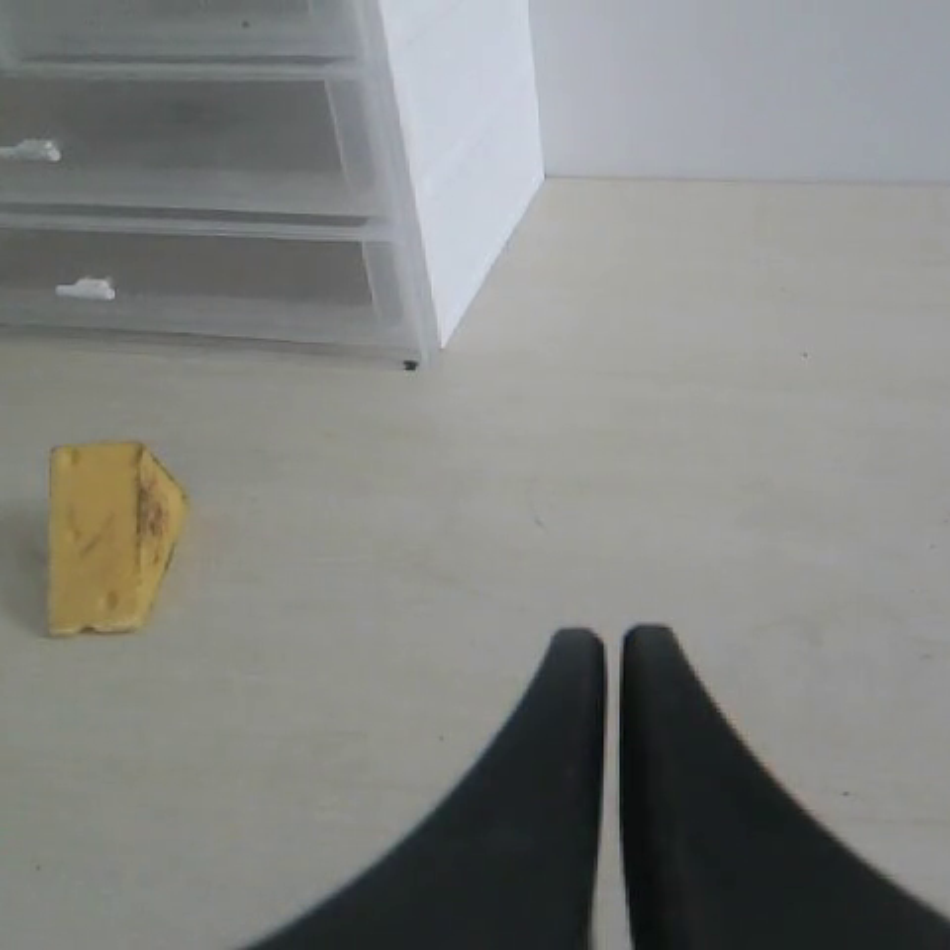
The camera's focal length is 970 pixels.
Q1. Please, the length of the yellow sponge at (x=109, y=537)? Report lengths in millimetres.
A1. 72 mm

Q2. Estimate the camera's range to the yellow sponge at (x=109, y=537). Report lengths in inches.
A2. 14.4 in

